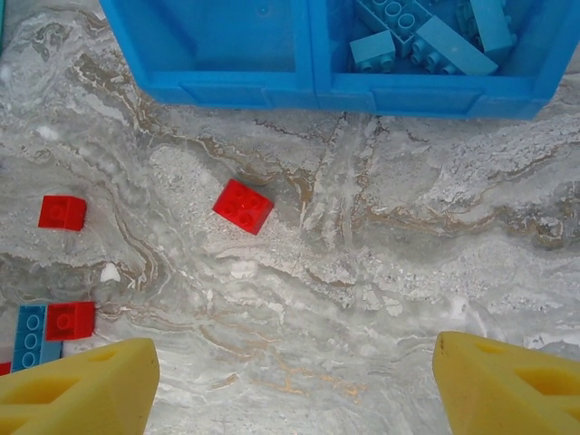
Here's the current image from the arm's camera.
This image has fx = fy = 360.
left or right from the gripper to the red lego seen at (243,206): Left.
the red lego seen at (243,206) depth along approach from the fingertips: 7.8 inches.
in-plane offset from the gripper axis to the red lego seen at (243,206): Left by 1.6 inches, then down by 1.7 inches.
